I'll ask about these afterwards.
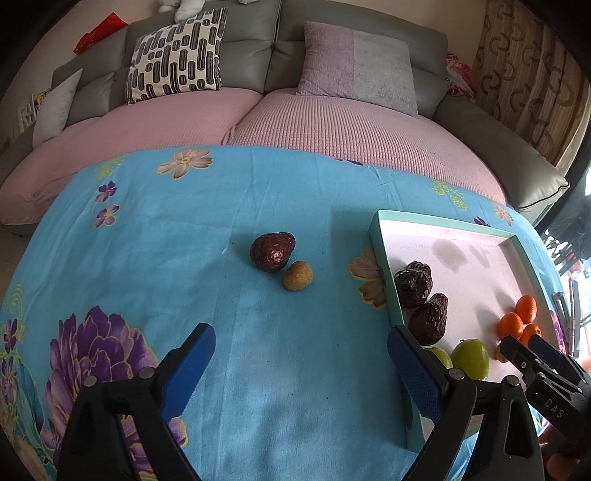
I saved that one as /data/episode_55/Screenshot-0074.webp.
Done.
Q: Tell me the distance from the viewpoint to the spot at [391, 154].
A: 377 mm
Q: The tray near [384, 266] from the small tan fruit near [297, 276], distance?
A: 77 mm
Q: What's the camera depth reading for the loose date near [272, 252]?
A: 183 mm
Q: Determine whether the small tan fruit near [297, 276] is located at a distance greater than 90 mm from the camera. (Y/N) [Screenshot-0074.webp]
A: Y
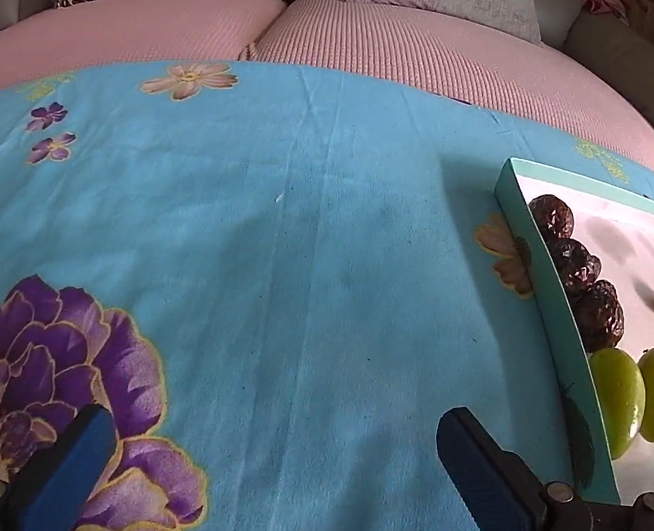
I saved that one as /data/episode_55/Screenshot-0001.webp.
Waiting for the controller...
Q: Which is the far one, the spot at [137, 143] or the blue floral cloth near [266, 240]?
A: the spot at [137, 143]
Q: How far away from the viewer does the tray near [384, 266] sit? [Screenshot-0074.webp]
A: 190 mm
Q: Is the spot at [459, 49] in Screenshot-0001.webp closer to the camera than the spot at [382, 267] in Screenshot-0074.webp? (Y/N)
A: N
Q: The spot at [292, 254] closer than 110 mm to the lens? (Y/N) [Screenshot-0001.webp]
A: N
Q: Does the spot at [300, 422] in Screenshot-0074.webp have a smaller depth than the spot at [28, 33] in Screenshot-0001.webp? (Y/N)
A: Y
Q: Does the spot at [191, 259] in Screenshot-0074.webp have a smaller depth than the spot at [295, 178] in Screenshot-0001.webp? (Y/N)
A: Y
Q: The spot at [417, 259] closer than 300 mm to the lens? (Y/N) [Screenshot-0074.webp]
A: Y
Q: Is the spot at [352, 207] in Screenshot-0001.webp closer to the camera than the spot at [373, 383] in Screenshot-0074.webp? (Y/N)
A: N
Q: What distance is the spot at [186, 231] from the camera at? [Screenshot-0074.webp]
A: 212 mm
